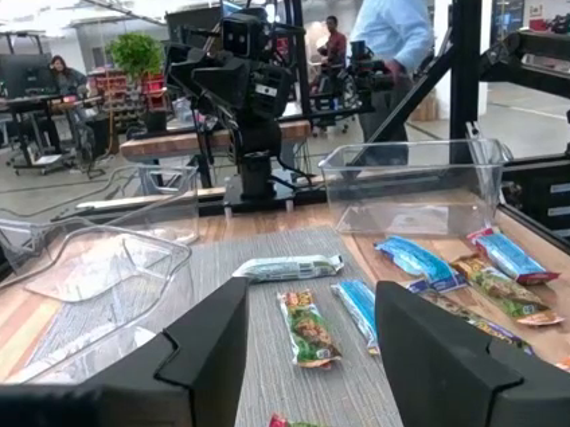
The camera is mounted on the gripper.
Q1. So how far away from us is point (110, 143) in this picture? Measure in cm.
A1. 510.4 centimeters

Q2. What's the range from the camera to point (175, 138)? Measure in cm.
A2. 178.0 centimeters

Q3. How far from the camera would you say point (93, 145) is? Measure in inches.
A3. 197.1 inches

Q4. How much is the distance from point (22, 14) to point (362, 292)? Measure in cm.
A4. 577.2 centimeters

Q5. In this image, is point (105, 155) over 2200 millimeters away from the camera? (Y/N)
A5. Y

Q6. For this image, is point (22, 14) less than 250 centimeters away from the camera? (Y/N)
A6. N

